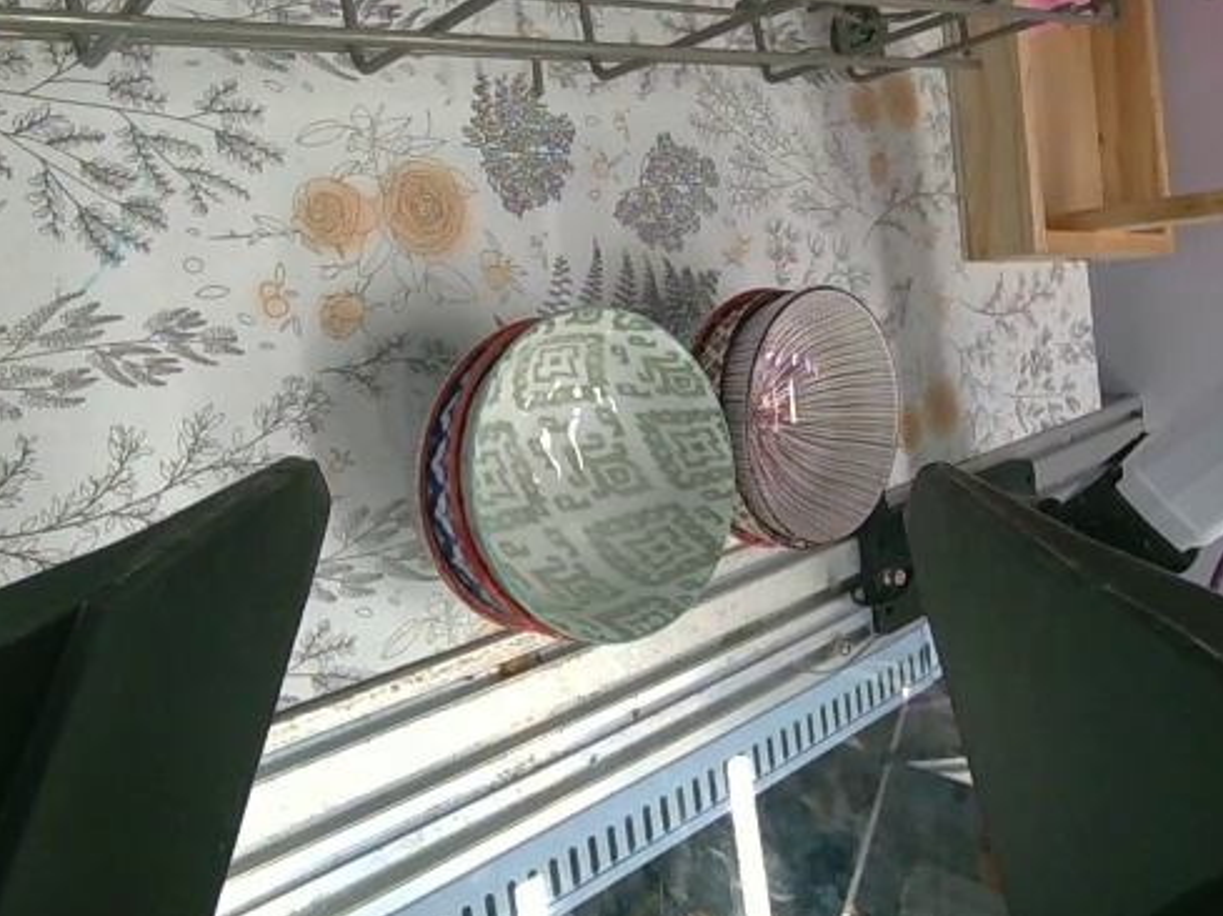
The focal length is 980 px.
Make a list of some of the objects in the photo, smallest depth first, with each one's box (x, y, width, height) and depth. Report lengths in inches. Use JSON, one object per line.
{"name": "green patterned bowl", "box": [463, 308, 272, 335], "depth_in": 15.5}
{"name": "striped bowl", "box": [720, 288, 178, 258], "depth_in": 18.7}

